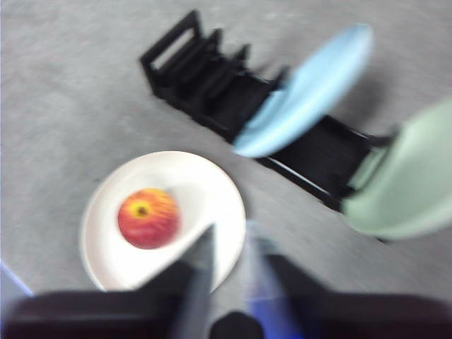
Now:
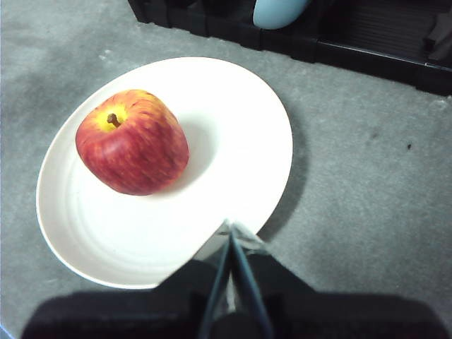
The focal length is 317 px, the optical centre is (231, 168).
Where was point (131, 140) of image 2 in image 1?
[151, 229]
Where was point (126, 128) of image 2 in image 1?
[150, 221]
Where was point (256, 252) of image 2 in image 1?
on the gripper
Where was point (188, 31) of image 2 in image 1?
[190, 116]
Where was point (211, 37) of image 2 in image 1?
[205, 127]
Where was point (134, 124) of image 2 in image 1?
[155, 219]
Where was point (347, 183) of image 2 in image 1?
hidden
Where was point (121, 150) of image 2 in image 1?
[145, 234]
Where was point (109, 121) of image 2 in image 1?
[139, 211]
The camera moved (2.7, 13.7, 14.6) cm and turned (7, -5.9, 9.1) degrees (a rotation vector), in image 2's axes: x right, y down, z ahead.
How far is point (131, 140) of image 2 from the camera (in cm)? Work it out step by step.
Match in image 1: (151, 229)
Lens distortion: small
Without the rotation = (151, 229) rotated by (-7, 5.9, -9.1) degrees = (197, 278)
Parallax in y = 278 − 140 = 138 px
Pixels from centre = 278 − 168 = 110 px
Depth = (focal length × move down − pixels from centre × move ahead) ÷ parallax = (317 × 13.7 − 110 × 14.6) ÷ 138 = (4342.9 − 1606) ÷ 138 = 2736.9 ÷ 138 = 19.8 cm
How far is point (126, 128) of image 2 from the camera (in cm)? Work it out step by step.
Match in image 1: (150, 221)
Lens distortion: small
Without the rotation = (150, 221) rotated by (-7, 5.9, -9.1) degrees = (194, 270)
Parallax in y = 270 − 128 = 142 px
Pixels from centre = 270 − 168 = 102 px
Depth = (focal length × move down − pixels from centre × move ahead) ÷ parallax = (317 × 13.7 − 102 × 14.6) ÷ 142 = (4342.9 − 1489.2) ÷ 142 = 2853.7 ÷ 142 = 20.1 cm
